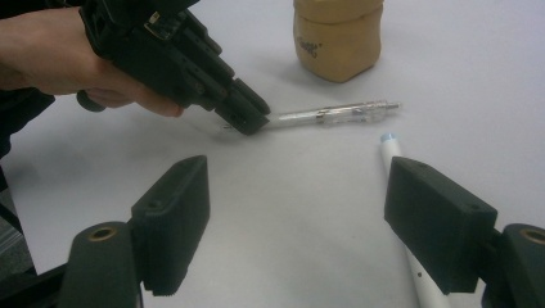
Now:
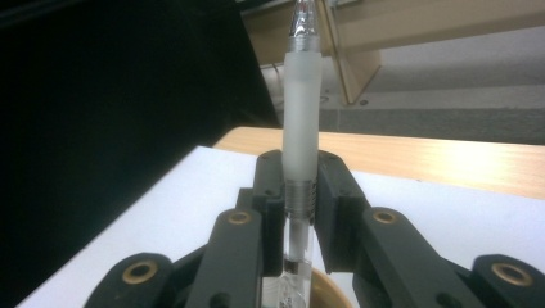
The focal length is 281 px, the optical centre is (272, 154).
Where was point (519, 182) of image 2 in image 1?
out of view
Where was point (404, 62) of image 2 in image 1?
out of view
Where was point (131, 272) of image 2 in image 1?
on the gripper
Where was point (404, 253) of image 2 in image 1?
on the gripper
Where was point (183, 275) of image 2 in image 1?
on the gripper
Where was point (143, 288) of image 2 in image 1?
on the gripper
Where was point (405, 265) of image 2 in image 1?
on the gripper
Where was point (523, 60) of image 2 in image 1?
out of view
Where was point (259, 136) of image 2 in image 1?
out of view
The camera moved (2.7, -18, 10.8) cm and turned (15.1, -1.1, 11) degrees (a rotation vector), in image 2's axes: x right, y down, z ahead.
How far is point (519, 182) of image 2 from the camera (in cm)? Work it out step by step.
Same point in image 1: out of view, so can't triangulate
Depth by eye ≈ 27.2 cm
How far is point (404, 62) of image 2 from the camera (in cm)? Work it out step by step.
Same point in image 1: out of view, so can't triangulate
Depth by eye ≈ 204.0 cm
